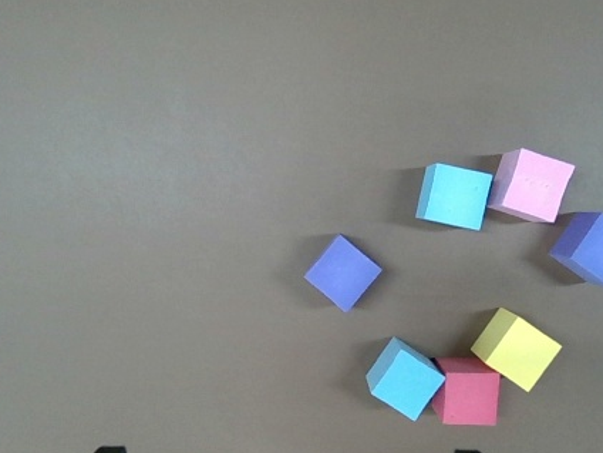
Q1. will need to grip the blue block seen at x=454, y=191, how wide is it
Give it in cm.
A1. 7 cm

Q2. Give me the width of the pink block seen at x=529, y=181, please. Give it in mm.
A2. 74 mm

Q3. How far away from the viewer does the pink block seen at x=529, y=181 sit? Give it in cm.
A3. 58 cm

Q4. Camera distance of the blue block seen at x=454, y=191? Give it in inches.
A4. 23 in

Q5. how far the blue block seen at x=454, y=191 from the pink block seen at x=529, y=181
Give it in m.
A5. 0.08 m

